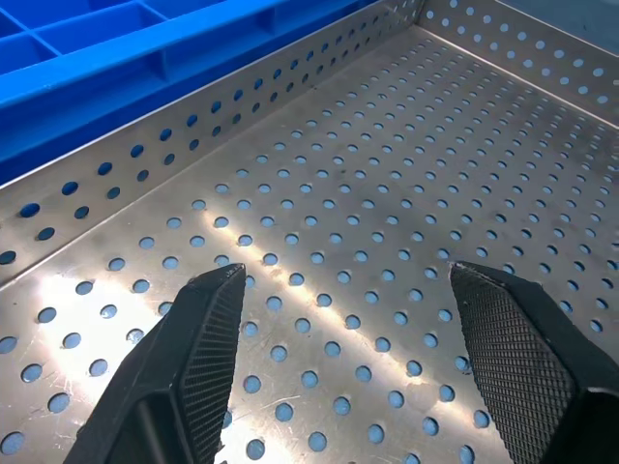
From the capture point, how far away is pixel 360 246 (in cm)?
20.5

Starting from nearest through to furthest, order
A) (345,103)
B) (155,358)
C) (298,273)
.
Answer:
1. (155,358)
2. (298,273)
3. (345,103)

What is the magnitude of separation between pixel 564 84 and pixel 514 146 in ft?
0.345

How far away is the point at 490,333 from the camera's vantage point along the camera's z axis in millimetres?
82

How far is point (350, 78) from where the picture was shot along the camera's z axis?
298 mm

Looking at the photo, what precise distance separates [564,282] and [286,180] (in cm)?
16.8

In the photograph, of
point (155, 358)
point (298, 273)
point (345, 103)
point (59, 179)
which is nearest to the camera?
point (155, 358)

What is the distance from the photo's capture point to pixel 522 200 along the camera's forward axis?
9.73 inches

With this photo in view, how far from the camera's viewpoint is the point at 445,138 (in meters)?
0.274

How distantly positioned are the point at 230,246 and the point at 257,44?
129 mm

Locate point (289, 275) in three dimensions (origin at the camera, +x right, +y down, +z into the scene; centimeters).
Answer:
(-0.7, 2.2, 18.7)

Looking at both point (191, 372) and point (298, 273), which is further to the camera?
point (298, 273)

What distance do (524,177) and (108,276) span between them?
0.267 meters

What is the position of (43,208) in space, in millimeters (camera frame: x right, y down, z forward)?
(-105, -9, 153)

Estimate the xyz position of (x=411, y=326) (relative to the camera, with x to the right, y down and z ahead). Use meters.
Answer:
(0.052, 0.045, 0.181)

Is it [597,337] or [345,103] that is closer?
[597,337]

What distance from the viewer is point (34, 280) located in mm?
165

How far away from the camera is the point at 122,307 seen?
16.5 cm

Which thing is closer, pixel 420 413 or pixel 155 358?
pixel 155 358

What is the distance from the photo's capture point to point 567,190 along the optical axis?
26.0 cm

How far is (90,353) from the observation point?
15.1cm

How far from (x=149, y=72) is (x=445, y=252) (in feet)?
0.589

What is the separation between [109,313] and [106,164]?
0.215ft
